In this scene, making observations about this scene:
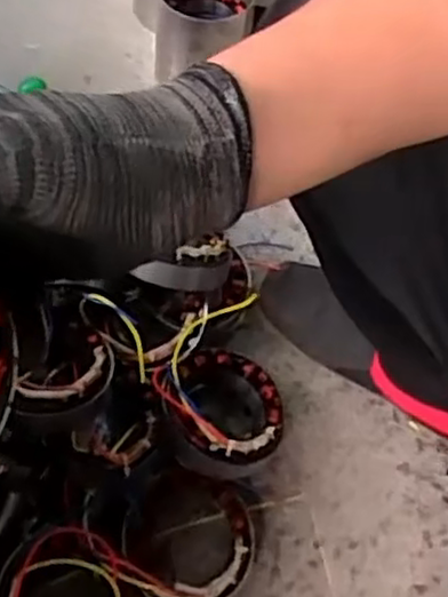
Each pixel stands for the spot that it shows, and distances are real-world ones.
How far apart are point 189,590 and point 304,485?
159 millimetres

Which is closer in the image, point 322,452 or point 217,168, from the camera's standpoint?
point 217,168

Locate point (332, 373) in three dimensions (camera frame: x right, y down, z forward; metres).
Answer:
(0.112, 0.074, 0.854)

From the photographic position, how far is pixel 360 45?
0.321 metres

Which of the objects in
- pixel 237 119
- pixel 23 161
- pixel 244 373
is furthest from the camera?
pixel 244 373

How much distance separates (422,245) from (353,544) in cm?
38.1

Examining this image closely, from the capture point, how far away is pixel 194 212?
0.302 m

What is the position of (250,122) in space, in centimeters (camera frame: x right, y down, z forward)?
(1.0, -6.9, 29.6)

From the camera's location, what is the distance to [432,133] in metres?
0.373

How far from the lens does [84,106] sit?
0.269 meters

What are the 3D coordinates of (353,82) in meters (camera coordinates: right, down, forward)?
(0.055, -0.092, 0.324)

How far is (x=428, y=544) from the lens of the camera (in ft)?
2.629

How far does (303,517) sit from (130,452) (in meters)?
0.195

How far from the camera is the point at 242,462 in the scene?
0.708 metres

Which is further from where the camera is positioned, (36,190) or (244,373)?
(244,373)

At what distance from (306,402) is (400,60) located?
0.549 m

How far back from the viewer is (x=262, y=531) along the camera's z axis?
2.589ft

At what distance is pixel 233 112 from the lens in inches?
11.43

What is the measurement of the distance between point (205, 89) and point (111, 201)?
61 mm

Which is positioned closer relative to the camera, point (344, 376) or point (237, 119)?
point (237, 119)

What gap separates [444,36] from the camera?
0.340 meters

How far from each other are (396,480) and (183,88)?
0.616m

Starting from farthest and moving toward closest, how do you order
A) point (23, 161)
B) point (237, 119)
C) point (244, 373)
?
point (244, 373), point (237, 119), point (23, 161)
